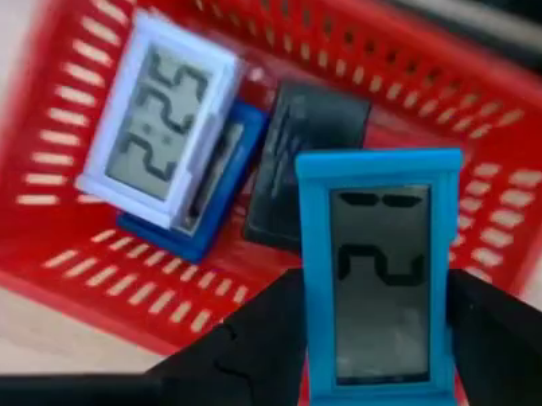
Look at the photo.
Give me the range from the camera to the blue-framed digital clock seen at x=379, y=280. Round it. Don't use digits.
ten centimetres

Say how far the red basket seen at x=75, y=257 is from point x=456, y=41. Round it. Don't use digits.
sixteen centimetres

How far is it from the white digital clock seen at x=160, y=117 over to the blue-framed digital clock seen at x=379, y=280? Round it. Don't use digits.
nine centimetres

